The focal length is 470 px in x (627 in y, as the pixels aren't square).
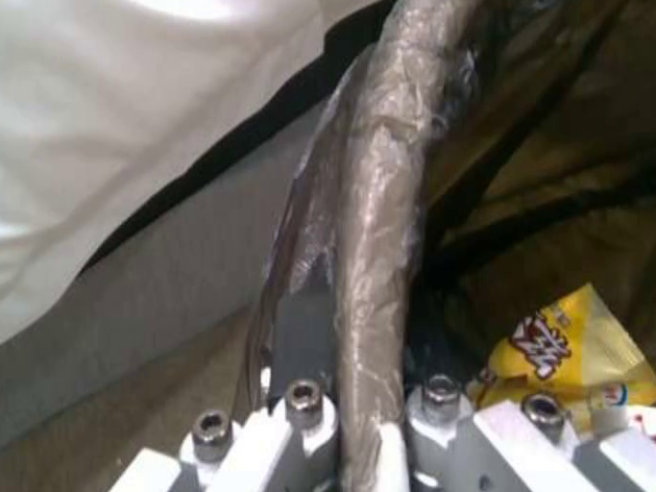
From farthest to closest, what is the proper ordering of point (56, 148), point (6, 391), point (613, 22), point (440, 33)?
point (6, 391) > point (56, 148) > point (613, 22) > point (440, 33)

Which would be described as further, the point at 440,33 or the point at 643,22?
the point at 643,22

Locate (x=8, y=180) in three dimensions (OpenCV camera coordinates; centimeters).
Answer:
(-20.2, -3.1, 28.5)

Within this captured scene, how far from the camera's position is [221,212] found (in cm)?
55.5

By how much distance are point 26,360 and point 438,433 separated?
0.529m

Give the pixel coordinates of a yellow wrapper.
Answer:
(568, 353)

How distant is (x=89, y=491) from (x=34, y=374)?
11.7cm

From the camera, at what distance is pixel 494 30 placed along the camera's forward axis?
0.473 feet

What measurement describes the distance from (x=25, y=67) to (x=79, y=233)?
0.112 metres

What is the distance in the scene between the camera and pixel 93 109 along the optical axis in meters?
0.298

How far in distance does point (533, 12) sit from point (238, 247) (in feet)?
1.578

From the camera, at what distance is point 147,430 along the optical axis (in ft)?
1.783

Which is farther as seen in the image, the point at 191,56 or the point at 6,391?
the point at 6,391

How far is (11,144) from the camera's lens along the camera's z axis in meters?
0.276

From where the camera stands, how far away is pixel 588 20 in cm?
17.5

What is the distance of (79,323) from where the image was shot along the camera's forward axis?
50.6cm

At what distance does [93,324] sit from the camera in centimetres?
51.9

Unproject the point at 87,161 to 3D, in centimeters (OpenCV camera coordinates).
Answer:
(-16.5, -4.3, 31.4)
